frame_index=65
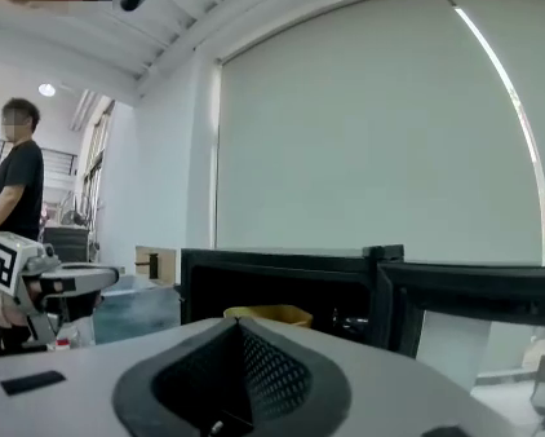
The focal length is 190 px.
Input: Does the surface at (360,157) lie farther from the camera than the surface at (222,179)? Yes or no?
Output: no
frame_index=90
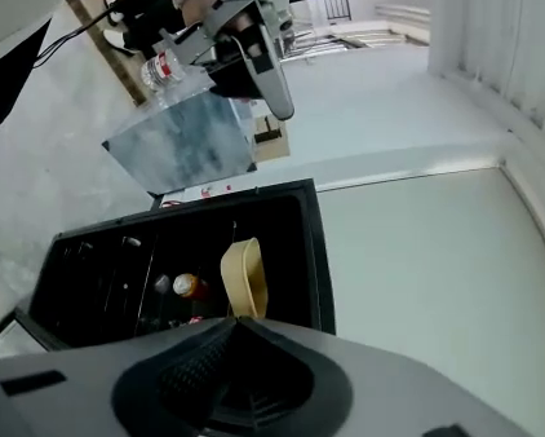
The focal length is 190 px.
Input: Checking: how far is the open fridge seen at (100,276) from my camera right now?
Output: Somewhere near 55.1 centimetres.
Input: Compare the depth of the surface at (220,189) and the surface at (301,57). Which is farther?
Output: The surface at (301,57) is further away.
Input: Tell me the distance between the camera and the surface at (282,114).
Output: The surface at (282,114) sits about 21.6 centimetres away.
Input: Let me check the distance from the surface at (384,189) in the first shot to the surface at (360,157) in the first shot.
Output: That's roughly 17.8 centimetres.
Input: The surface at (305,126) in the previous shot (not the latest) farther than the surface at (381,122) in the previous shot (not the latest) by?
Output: By about 18.2 centimetres.
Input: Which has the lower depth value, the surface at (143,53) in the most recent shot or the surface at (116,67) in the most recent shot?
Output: Should be the surface at (116,67) in the most recent shot.
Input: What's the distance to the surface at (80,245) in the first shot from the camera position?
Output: It's about 138.9 centimetres away.
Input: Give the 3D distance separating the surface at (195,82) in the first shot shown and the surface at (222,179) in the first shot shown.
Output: About 77.4 centimetres, straight-line.
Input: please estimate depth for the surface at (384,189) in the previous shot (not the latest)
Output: I'd estimate 79.6 centimetres.
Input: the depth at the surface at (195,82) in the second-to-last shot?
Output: The depth is 119.2 centimetres.
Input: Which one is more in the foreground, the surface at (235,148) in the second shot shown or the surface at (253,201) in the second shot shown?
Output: Pretty sure it's the surface at (253,201) in the second shot shown.
